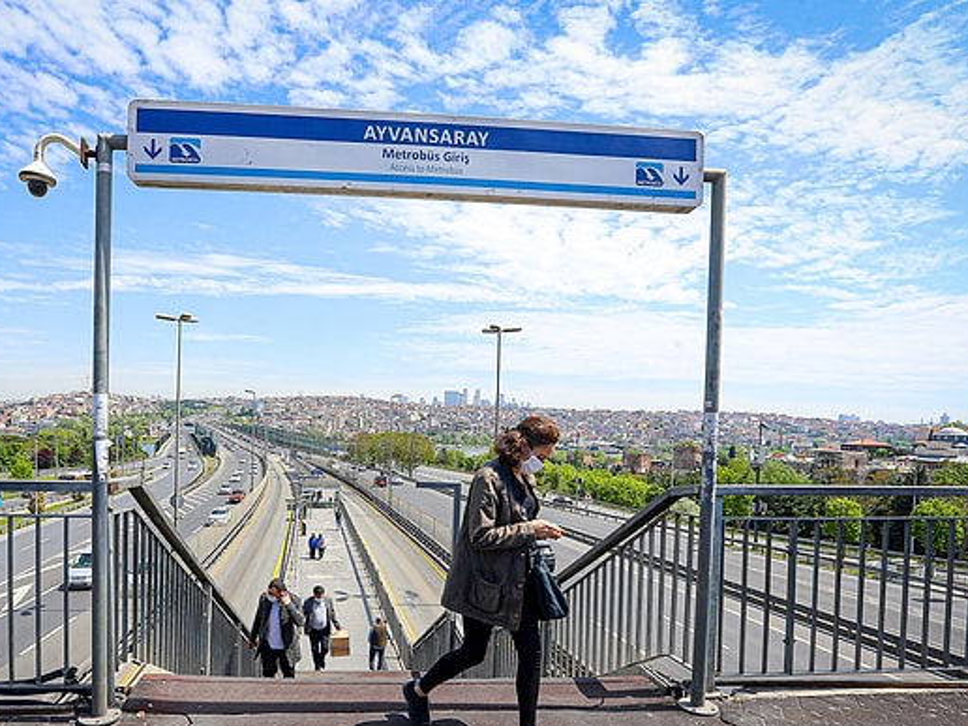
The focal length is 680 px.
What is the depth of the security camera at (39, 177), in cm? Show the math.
Edge pixels: (26, 165), (48, 193)
True span ≈ 18.6 cm
Span in the image = √((48 - 26)² + (193 - 165)²) = 36 px
Distance = focal length · true span / span in the image = 680 · 18.6 / 36 = 351.3 cm
